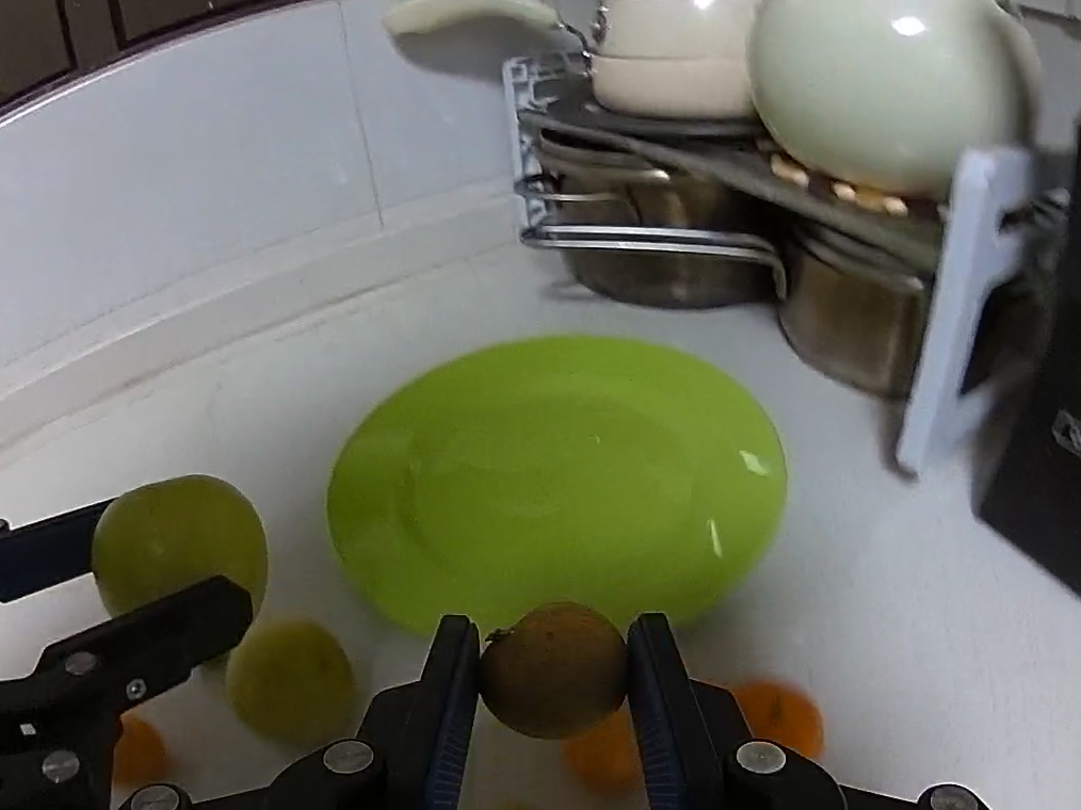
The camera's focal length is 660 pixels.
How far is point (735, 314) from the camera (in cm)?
44.8
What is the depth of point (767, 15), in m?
0.253
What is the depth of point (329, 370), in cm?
44.0
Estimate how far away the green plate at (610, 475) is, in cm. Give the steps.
Actual size ≈ 22.0 cm
Edges: (328, 491), (784, 474)
Size in pixels = √((784 - 328)² + (491 - 474)²) = 456 px
Depth = focal length · actual size / size in pixels = 660 · 22.0 / 456 = 31.8 cm
